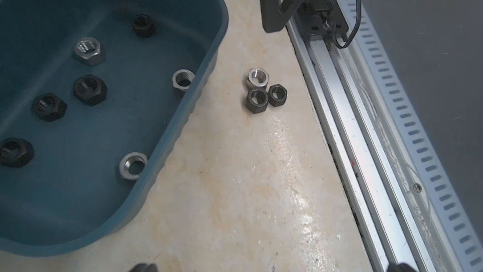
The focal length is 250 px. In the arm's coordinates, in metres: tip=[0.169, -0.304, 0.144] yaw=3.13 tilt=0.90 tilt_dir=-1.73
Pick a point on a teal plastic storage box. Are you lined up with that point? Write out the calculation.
Teal plastic storage box: at (222, 18)
Spot straight below the gripper: (235, 257)
Offset right in the image ≈ -0.025 m
Offset up in the image ≈ 0.187 m
Image right, in the arm's axes = (cos(yaw), sin(yaw)) = (cos(3.13), sin(3.13)) = (-1.000, 0.012)
Image up, in the arm's axes = (-sin(yaw), cos(yaw)) = (-0.012, -1.000)
Move = offset right × image right + offset up × image up = -0.025 × (-1.000, 0.012) + 0.187 × (-0.012, -1.000) = (0.023, -0.187) m
Goal = tip + move = (0.169, -0.304) + (0.023, -0.187) = (0.192, -0.491) m
Distance to move = √(0.023² + (-0.187)²) = 0.188 m
Lined up (within 0.02 m)? 0.188 ≥ 0.02, so no
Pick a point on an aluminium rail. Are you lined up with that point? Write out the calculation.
Aluminium rail: at (342, 125)
Spot straight below the gripper: (235, 257)
Offset right in the image ≈ 0.119 m
Offset up in the image ≈ 0.128 m
Image right, in the arm's axes = (cos(yaw), sin(yaw)) = (cos(3.13), sin(3.13)) = (-1.000, 0.012)
Image up, in the arm's axes = (-sin(yaw), cos(yaw)) = (-0.012, -1.000)
Move = offset right × image right + offset up × image up = 0.119 × (-1.000, 0.012) + 0.128 × (-0.012, -1.000) = (-0.121, -0.127) m
Goal = tip + move = (0.169, -0.304) + (-0.121, -0.127) = (0.048, -0.431) m
Distance to move = √((-0.121)² + (-0.127)²) = 0.175 m
Lined up (within 0.02 m)? 0.175 ≥ 0.02, so no
